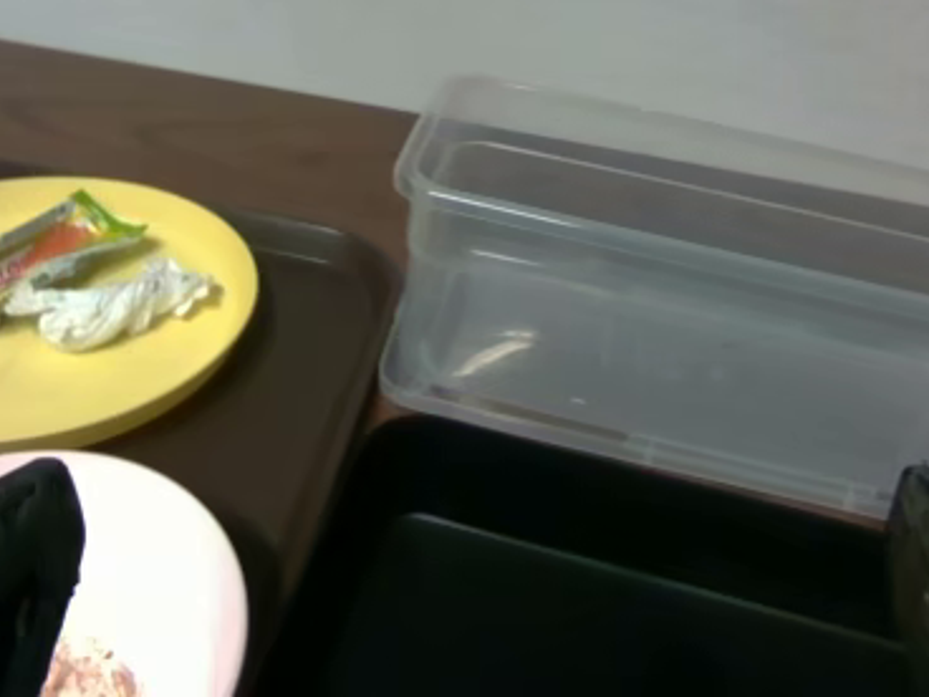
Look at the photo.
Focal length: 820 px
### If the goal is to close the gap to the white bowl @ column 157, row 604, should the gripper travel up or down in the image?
down

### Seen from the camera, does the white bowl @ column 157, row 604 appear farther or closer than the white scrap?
closer

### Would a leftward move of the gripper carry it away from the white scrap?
no

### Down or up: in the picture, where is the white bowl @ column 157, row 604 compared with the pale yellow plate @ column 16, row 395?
down

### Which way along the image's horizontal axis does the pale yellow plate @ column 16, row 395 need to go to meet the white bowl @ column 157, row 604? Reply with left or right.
right

